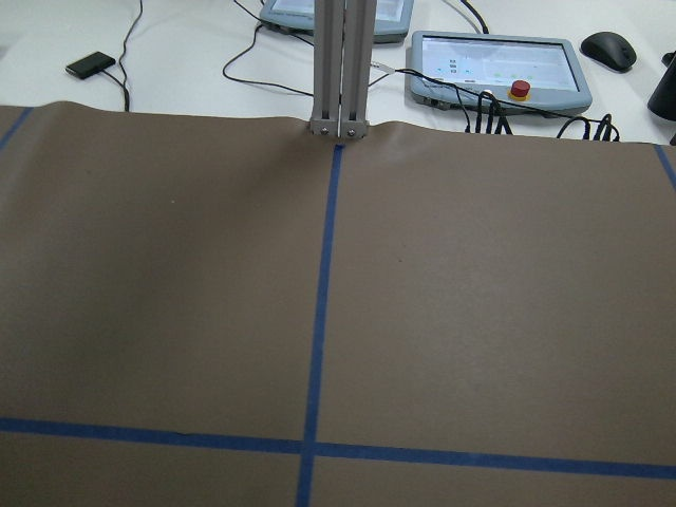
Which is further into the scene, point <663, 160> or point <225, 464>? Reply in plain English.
The farther one is point <663, 160>.
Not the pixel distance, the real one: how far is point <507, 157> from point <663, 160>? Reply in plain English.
The distance is about 196 mm.
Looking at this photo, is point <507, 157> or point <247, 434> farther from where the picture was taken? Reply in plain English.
Probably point <507, 157>.
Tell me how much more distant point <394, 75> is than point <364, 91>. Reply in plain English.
The gap is 333 mm.
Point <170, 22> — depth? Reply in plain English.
992 mm.
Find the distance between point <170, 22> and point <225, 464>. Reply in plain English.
The distance is about 925 mm.
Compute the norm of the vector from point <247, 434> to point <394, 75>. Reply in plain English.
~707 mm
